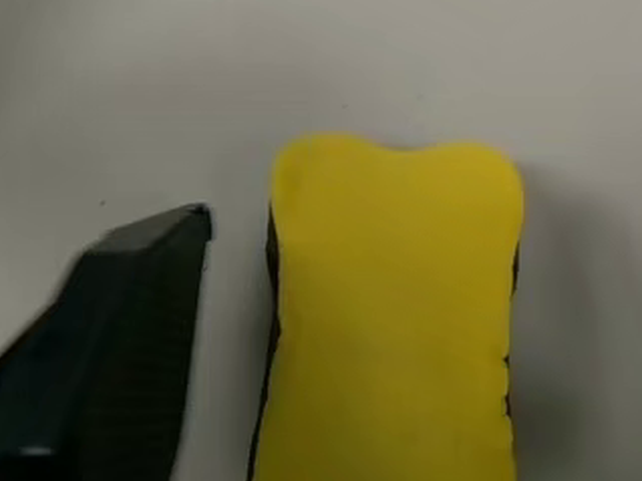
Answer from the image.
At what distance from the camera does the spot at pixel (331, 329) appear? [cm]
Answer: 10.3 centimetres
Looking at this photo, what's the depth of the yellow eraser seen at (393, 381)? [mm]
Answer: 102 millimetres
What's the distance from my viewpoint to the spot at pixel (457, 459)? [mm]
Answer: 99 millimetres
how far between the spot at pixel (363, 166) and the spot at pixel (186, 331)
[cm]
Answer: 3.7 centimetres
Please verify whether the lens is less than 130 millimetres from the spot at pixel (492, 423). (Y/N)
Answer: Y
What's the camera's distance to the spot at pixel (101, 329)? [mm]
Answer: 71 millimetres
